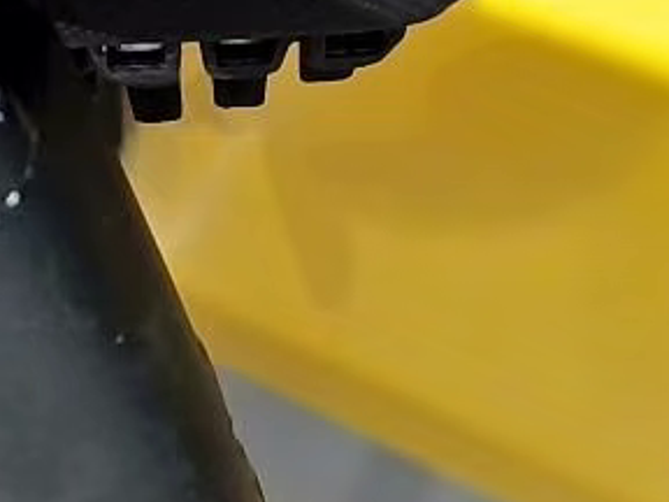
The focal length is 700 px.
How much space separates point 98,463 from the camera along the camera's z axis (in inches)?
2.68

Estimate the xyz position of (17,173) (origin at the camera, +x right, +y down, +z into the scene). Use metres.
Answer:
(-0.026, -0.007, 0.053)

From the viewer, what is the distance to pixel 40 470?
0.215ft

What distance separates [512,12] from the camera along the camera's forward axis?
0.26m

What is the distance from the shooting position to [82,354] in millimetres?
61

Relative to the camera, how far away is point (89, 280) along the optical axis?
0.06 meters

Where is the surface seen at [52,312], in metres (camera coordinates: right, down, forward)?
(-0.024, 0.005, 0.057)

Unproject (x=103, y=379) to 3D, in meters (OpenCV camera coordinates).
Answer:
(-0.022, 0.012, 0.063)

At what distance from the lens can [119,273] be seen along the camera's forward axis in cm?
6.3

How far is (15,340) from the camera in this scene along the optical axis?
0.06 metres

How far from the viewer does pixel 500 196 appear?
1.022ft

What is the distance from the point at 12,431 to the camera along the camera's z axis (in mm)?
62
